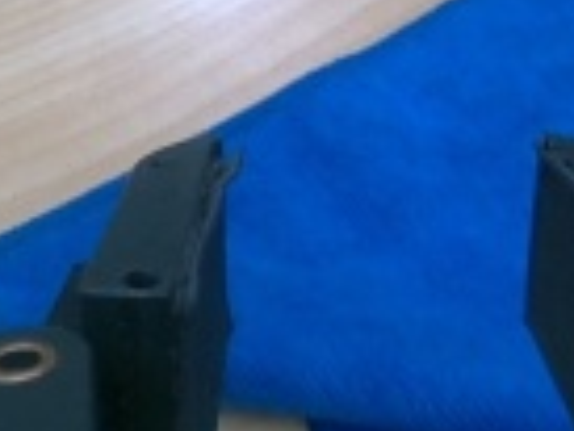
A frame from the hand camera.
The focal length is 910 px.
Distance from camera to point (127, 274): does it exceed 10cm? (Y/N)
N
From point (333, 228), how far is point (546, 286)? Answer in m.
Just about 0.165m.
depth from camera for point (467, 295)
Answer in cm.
About 25.3cm from the camera.
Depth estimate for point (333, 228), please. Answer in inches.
Roughly 10.4in.
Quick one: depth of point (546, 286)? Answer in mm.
The camera is 99mm from point (546, 286).
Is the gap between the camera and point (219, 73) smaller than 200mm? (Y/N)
N
